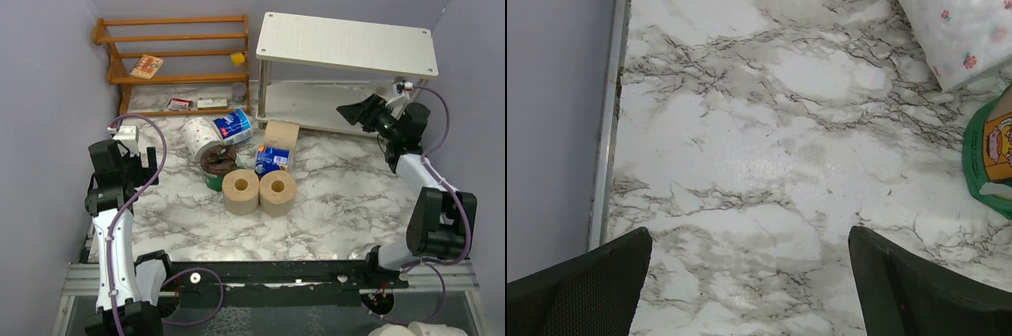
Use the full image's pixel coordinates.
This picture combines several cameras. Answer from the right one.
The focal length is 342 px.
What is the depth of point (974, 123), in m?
0.297
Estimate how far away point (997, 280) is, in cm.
30.5
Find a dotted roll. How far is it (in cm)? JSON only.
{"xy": [972, 23], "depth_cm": 23.5}
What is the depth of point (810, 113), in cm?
32.7
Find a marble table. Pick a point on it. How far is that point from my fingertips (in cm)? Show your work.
Where the fingertips would meet: pixel (750, 234), depth ~ 14.9 cm
Marble table: pixel (747, 144), depth ~ 33.2 cm
Forward = object depth - fingertip depth = 33.2 - 14.9 = 18.3 cm
Right of the fingertips ~ -1.2 cm
Down from the fingertips ~ -6.5 cm
Straight-line distance = sqrt(forward**2 + right**2 + down**2) = sqrt(18.3**2 + (-1.2)**2 + (-6.5)**2) = 19.5 cm
